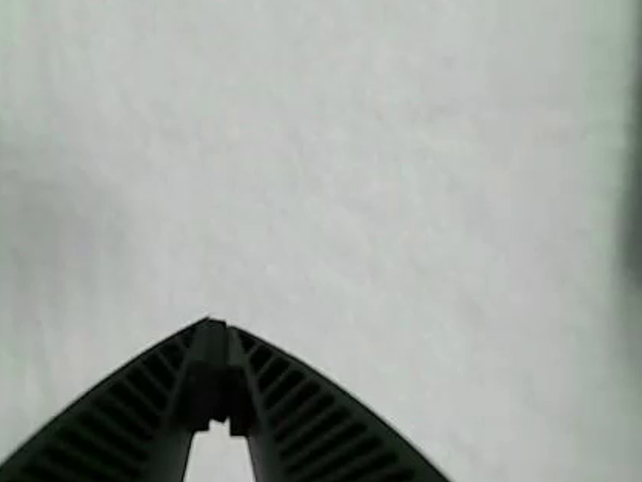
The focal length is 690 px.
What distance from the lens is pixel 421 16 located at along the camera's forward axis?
0.597 feet

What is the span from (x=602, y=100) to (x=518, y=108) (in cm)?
2.1

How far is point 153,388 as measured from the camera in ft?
0.355

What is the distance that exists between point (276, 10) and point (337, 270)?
0.230 feet

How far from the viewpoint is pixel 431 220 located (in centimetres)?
18.5

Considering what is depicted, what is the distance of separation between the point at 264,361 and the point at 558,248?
98 millimetres

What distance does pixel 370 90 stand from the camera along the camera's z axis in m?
0.183

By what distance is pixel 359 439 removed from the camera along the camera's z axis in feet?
0.318

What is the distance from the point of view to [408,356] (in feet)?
0.616

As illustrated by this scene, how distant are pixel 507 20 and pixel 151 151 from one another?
0.098m

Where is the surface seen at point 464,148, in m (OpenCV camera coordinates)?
(0.037, -0.024, 0.184)

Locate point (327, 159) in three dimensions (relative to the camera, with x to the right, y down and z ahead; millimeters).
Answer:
(2, -22, 184)

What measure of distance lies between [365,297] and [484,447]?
5.1 centimetres

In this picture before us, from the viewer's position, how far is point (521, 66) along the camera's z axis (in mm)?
183

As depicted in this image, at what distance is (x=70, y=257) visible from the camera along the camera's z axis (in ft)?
0.608

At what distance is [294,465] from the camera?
0.302 ft

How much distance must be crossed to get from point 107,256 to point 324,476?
0.377ft

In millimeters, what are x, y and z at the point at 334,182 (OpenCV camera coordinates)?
(4, -15, 184)
